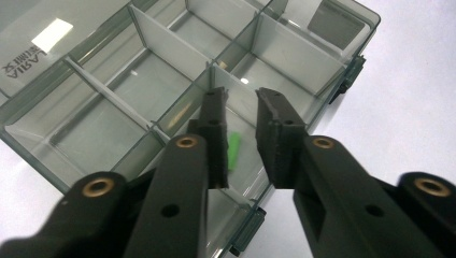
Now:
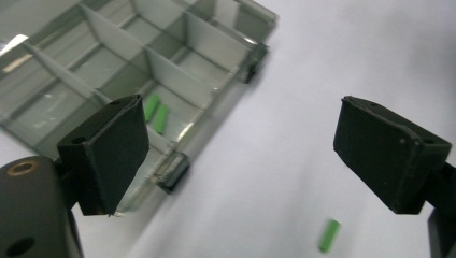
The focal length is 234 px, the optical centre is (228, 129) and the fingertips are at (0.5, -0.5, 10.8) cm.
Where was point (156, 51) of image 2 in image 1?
[222, 65]
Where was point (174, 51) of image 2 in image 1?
[237, 60]
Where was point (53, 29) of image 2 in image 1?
[98, 39]
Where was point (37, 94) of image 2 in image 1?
[78, 113]
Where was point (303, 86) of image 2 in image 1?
[397, 107]
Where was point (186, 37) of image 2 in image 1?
[252, 42]
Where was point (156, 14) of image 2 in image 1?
[216, 12]
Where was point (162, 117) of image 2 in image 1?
[234, 149]
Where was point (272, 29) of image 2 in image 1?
[370, 36]
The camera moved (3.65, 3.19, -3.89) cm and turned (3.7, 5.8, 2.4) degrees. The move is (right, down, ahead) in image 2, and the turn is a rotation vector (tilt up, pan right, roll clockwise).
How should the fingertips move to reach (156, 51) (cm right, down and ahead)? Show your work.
Match in image 1: (222, 65)
Lens distortion: small
Without the rotation = (222, 65) rotated by (-3.7, -5.8, -2.4) degrees = (196, 81)
Disparity in x = 196 − 156 = 40 px
Pixels from centre = 196 − 228 = -32 px
Depth = (focal length × move right − pixels from centre × move ahead) ÷ disparity = (234 × 3.65 − (-32) × (-3.89)) ÷ 40 = (854.1 − 124.48) ÷ 40 = 729.62 ÷ 40 = 18.2 cm
Right of the camera = (x − centre x) × depth ÷ focal length = (156 − 228) × 18.2 ÷ 234 = -5.6 cm
Down from the camera = (y − centre y) × depth ÷ focal length = (51 − 129) × 18.2 ÷ 234 = -6.1 cm
Offset = (right, down, depth) − fingertips = (-5.6, -6.1, 18.2) − (0.5, -0.5, 10.8) = (-6.1, -5.6, 7.4) cm
Between the fingers? no
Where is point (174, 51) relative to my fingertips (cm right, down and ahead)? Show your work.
Match in image 1: (237, 60)
Lens distortion: small
Without the rotation = (237, 60) rotated by (-3.7, -5.8, -2.4) degrees = (211, 76)
Disparity in x = 211 − 174 = 37 px
Pixels from centre = 211 − 228 = -17 px
Depth = (focal length × move right − pixels from centre × move ahead) ÷ disparity = (234 × 3.65 − (-17) × (-3.89)) ÷ 37 = (854.1 − 66.13) ÷ 37 = 787.97 ÷ 37 = 21.3 cm
Right of the camera = (x − centre x) × depth ÷ focal length = (174 − 228) × 21.3 ÷ 234 = -4.9 cm
Down from the camera = (y − centre y) × depth ÷ focal length = (51 − 129) × 21.3 ÷ 234 = -7.1 cm
Offset = (right, down, depth) − fingertips = (-4.9, -7.1, 21.3) − (0.5, -0.5, 10.8) = (-5.4, -6.6, 10.5) cm
Between the fingers? no
